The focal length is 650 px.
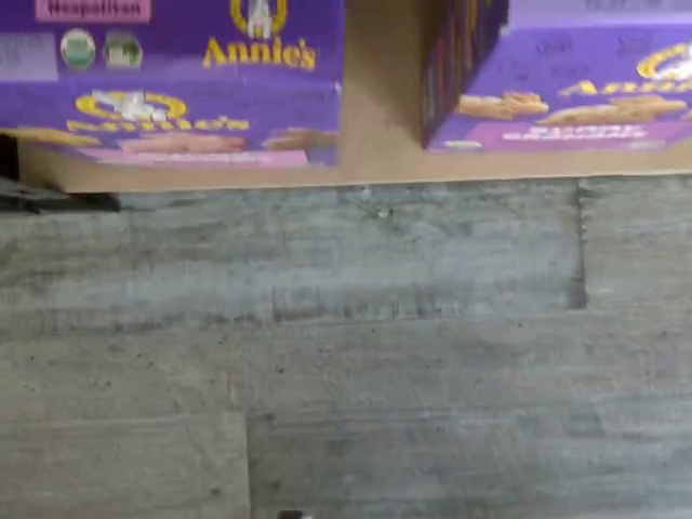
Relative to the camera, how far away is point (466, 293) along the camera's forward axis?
45.4 cm

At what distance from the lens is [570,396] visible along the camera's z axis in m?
0.454

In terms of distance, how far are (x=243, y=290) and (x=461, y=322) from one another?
153 millimetres

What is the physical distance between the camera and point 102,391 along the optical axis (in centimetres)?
45.2

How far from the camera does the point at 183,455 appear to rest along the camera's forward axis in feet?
1.483

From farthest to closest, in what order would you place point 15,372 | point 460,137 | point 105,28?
point 15,372
point 460,137
point 105,28

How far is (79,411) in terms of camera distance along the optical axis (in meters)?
0.452

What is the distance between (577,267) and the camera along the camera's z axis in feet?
1.494

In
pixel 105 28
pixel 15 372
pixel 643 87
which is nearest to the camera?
pixel 105 28

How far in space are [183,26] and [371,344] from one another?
0.303m

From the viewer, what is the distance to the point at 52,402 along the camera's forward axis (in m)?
0.451

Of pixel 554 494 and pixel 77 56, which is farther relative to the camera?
pixel 554 494

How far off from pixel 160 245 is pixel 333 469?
0.196 meters

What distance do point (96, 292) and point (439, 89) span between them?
27.8 centimetres

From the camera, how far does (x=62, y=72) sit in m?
0.182

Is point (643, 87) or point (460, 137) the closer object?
point (643, 87)

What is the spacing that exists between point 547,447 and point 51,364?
0.347m

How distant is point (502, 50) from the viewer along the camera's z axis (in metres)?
0.204

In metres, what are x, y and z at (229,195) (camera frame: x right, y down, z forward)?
(-0.087, -0.053, 0.454)

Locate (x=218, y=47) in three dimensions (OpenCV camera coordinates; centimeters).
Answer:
(-3.8, -6.2, 18.1)

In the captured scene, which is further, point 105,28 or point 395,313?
point 395,313

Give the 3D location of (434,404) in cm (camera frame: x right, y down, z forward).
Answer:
(5.5, 9.3, 45.4)
